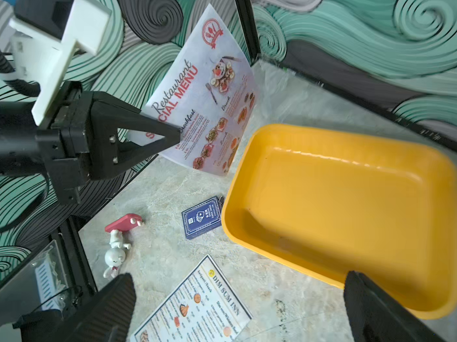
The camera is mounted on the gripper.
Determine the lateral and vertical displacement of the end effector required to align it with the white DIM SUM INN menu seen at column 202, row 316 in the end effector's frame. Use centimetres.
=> left: 6.4, then down: 33.5
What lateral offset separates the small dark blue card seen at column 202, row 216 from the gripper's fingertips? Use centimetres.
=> left: 7.6
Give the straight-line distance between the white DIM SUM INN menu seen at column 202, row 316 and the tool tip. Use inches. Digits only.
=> 15.2
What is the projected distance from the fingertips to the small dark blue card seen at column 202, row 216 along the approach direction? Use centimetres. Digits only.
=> 31.8
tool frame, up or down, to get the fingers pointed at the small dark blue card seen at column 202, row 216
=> down
